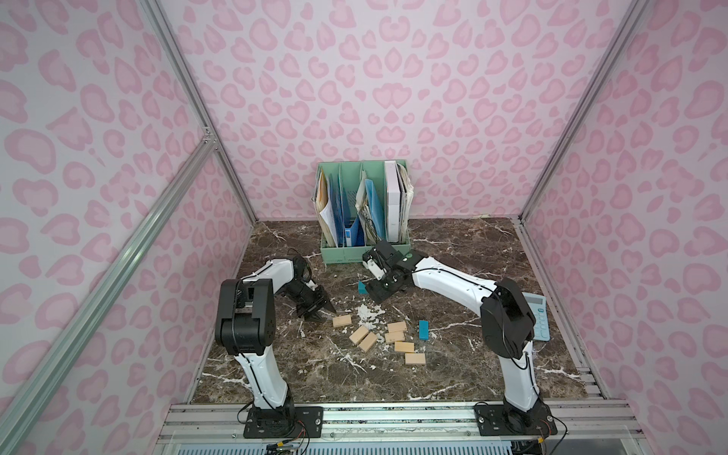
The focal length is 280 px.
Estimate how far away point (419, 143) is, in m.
1.016
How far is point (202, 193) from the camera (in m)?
0.942
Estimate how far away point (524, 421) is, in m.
0.649
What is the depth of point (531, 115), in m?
0.937
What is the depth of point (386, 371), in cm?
83.5
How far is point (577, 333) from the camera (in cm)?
95.3
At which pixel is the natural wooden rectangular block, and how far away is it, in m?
(341, 320), 0.928 m
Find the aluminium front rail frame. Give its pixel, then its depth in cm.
(187, 423), 76.2 cm
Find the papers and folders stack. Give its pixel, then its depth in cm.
(388, 219), 105.4 cm
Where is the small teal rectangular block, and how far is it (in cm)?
(424, 325), 92.2 cm
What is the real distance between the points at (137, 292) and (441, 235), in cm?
99.6
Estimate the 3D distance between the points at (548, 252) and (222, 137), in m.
1.286
